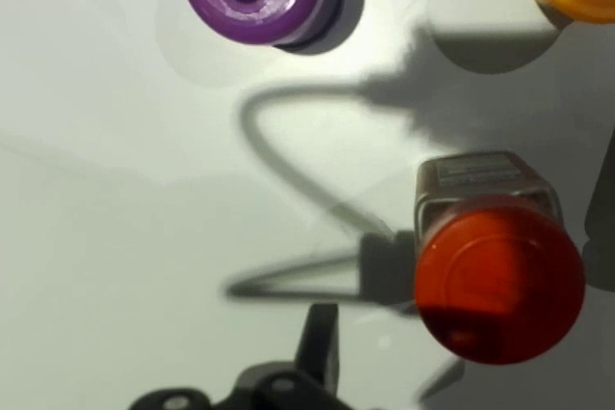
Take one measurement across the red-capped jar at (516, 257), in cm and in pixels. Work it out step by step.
Real span ~ 4.1 cm
Edges: (419, 257), (580, 257)
Span in pixels = 580 - 419 = 161 px
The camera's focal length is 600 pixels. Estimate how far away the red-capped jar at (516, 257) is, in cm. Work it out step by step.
Depth = focal length * real span / span in pixels = 600 * 4.1 / 161 = 15.3 cm
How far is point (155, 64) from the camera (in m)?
0.25
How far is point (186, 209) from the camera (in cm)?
27.0
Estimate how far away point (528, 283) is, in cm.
15.3
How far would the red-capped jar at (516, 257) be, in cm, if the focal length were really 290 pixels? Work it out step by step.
Depth = focal length * real span / span in pixels = 290 * 4.1 / 161 = 7.4 cm
